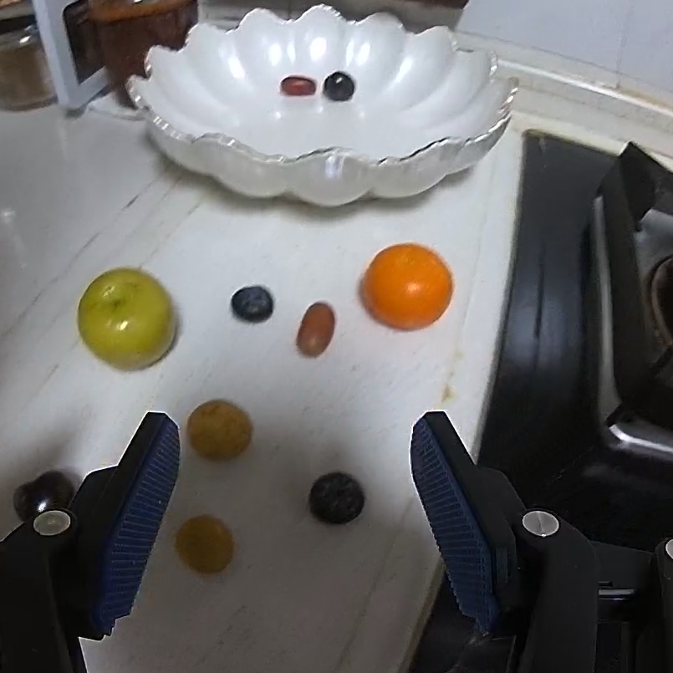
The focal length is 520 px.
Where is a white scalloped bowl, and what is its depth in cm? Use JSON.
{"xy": [429, 106], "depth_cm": 41.4}
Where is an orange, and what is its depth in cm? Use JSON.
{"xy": [405, 283], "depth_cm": 24.8}
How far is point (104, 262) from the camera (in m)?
0.309
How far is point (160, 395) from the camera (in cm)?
24.0
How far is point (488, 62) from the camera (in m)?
0.370
